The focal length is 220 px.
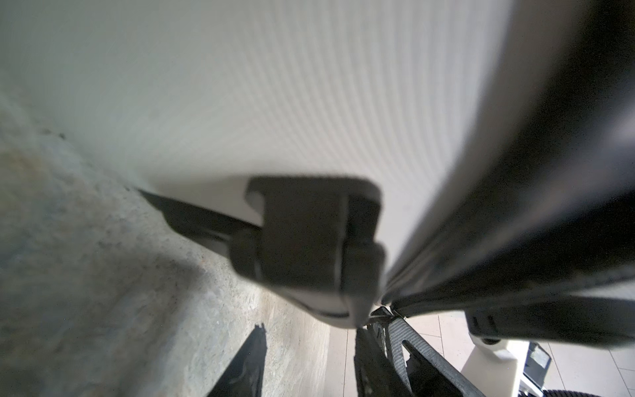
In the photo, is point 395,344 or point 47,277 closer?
point 47,277

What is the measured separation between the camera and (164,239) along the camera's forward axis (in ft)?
0.288

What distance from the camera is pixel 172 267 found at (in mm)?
92

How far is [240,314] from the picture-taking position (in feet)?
0.477

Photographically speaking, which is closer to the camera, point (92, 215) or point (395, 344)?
point (92, 215)

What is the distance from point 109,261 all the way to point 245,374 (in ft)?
0.175

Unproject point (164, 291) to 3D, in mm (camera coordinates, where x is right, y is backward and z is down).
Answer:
(-57, -89, 30)

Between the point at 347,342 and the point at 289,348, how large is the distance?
474mm

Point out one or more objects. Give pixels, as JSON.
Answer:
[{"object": "white shell", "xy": [275, 103]}]

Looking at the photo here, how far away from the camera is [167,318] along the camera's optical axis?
91 mm

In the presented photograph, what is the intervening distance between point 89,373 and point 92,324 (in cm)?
1.3

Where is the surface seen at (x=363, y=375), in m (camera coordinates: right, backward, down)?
(0.019, -0.074, 0.051)

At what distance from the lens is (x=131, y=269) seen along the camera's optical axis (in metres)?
0.076

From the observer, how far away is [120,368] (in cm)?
7.3

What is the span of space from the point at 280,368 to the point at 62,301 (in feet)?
0.695

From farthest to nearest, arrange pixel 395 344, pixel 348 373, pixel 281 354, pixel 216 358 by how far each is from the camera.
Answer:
pixel 348 373 → pixel 281 354 → pixel 395 344 → pixel 216 358

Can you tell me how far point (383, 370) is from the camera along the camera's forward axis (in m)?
0.067

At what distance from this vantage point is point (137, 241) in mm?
77
